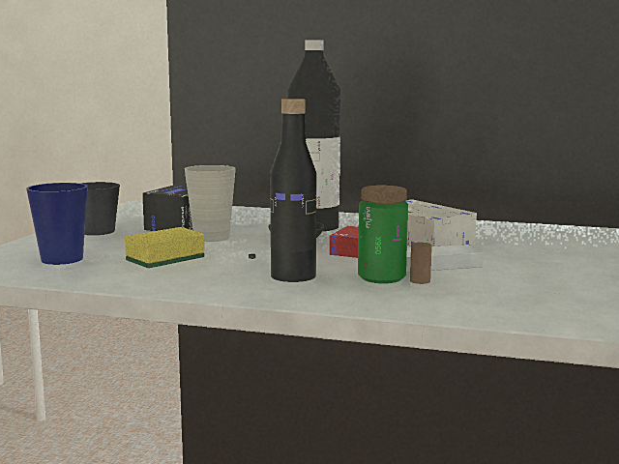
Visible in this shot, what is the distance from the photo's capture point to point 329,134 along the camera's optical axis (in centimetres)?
126.1

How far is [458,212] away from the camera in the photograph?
120.1 centimetres

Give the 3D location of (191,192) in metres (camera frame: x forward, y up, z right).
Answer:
(1.205, 0.061, -0.183)

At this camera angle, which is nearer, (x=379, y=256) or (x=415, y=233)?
(x=379, y=256)

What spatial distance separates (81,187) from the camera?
111.2 centimetres

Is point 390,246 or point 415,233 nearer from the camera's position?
point 390,246

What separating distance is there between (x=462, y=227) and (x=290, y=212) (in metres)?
0.331

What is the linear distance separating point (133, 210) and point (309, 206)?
58.4 centimetres

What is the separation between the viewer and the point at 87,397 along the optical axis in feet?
9.017

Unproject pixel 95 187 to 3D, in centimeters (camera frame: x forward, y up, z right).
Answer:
(130.4, 7.5, -35.8)

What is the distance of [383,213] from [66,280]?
16.37 inches

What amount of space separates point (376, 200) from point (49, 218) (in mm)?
446

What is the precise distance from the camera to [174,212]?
4.152 feet

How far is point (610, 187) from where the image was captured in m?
1.516

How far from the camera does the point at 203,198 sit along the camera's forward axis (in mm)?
1196

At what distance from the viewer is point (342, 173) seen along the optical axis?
1.661 metres

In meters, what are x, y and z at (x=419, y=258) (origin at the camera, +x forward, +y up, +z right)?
(0.985, -0.034, 0.140)

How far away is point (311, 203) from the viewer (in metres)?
0.988

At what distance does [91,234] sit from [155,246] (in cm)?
24.1

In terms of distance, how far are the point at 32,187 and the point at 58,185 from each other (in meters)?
0.040
